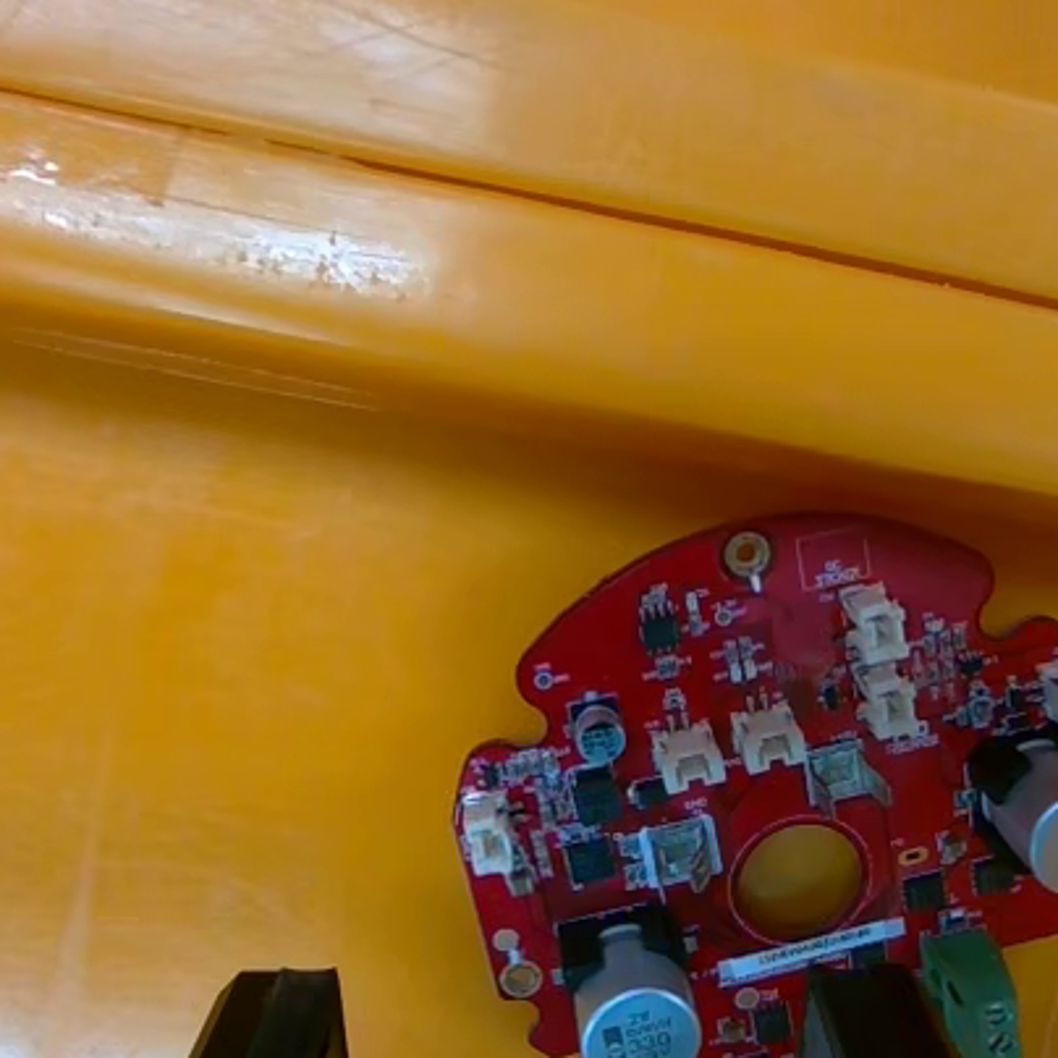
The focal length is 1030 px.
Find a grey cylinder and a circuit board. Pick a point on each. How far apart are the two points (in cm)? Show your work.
Grey cylinder: pixel (640, 1020), depth: about 13.1 cm
Circuit board: pixel (684, 711), depth: about 13.9 cm
Gap across the image: about 3.9 cm
Depth gap = 13.9 - 13.1 = 0.8 cm
Straight-line distance = sqrt(gap across the image^2 + depth gap^2) = sqrt(3.9^2 + 0.8^2) = 4.0 cm
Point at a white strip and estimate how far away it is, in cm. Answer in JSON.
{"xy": [776, 962], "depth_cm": 15.0}
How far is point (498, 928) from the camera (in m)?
0.144
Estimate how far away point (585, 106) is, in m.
0.080
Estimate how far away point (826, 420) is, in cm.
8.4
